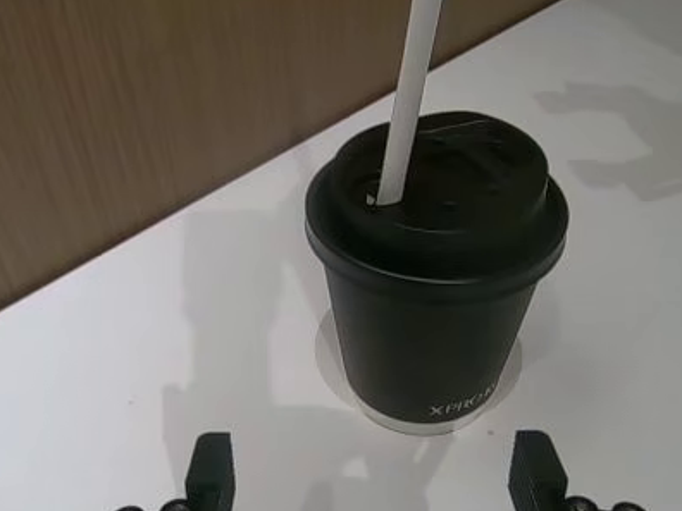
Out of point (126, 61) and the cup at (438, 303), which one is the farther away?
point (126, 61)
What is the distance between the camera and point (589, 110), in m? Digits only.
0.492
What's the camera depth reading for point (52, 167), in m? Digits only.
0.336
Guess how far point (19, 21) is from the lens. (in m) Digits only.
0.296
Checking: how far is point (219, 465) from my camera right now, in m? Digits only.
0.158
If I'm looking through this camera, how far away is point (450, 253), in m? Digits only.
0.193
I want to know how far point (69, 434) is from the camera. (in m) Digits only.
0.279
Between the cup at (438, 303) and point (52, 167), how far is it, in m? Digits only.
0.225
